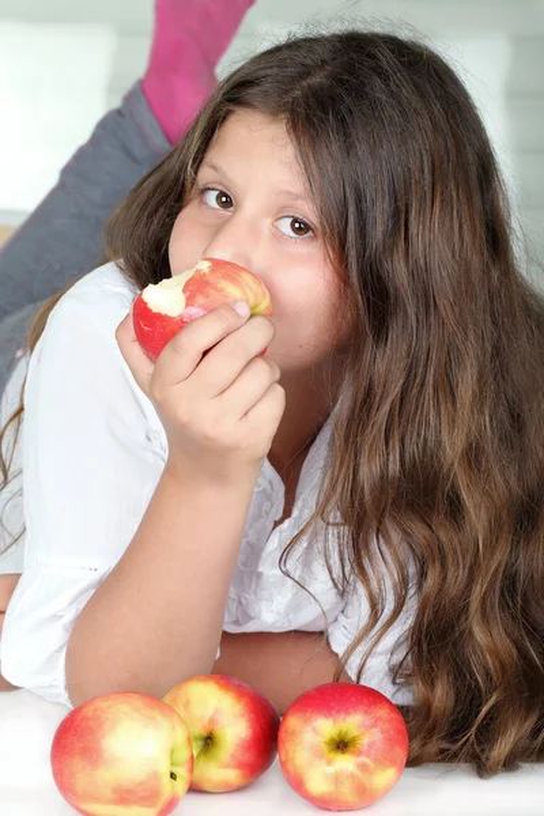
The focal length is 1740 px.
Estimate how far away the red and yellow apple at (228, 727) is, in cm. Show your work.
Opposite edges: (219, 675), (219, 793)
Real size ~ 6.8 cm
Apparent size = 793 - 675 = 118 px
Depth = focal length * real size / apparent size = 1740 * 6.8 / 118 = 100.3 cm
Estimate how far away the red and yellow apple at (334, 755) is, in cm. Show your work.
Opposite edges: (277, 747), (408, 747)
Real size ~ 7.5 cm
Apparent size = 408 - 277 = 131 px
Depth = focal length * real size / apparent size = 1740 * 7.5 / 131 = 99.6 cm
